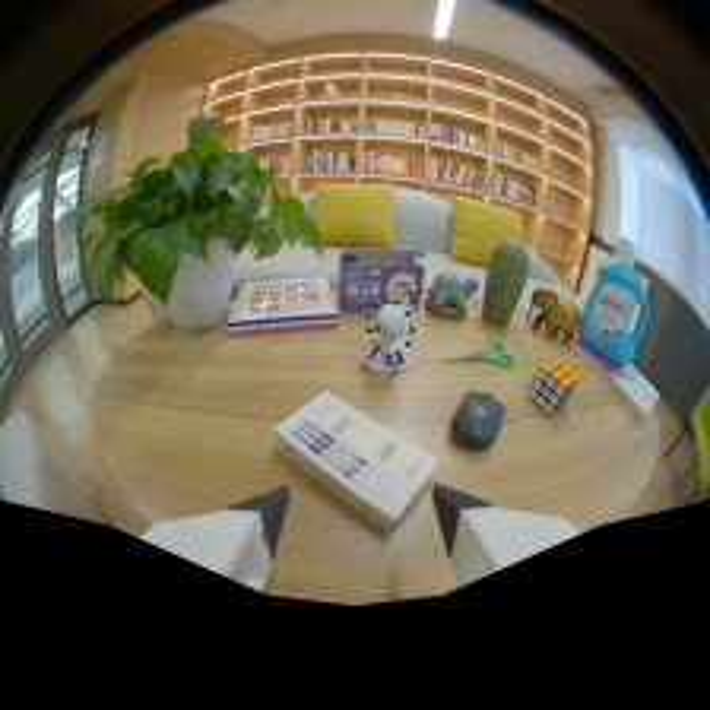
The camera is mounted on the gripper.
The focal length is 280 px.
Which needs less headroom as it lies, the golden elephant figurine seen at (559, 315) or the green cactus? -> The golden elephant figurine.
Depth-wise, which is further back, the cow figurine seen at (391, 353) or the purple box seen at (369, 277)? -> The purple box.
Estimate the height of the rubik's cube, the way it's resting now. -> About 55 millimeters.
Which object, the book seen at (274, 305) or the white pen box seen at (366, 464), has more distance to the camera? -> The book.
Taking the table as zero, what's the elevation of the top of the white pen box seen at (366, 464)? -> About 28 millimeters.
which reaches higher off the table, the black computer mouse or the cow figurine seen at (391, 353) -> The cow figurine.
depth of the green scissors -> About 422 millimeters.
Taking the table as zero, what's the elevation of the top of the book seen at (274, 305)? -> About 32 millimeters.
